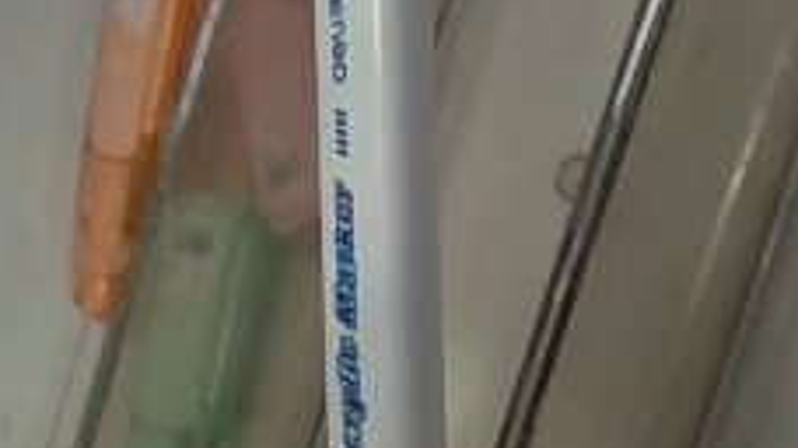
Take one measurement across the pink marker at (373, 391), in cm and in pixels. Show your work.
Physical size ≈ 1.2 cm
Opposite edges: (328, 393), (444, 390)
Size in the image = √((444 − 328)² + (393 − 390)²) = 116 px
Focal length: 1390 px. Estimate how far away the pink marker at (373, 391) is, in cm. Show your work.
Distance = focal length × physical size ÷ size in the image = 1390 × 1.2 ÷ 116 = 14.4 cm
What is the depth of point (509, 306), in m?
0.260
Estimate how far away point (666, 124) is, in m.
0.204
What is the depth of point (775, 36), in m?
0.231
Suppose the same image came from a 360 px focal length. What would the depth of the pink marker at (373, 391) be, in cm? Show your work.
Distance = focal length × physical size ÷ size in the image = 360 × 1.2 ÷ 116 = 3.7 cm
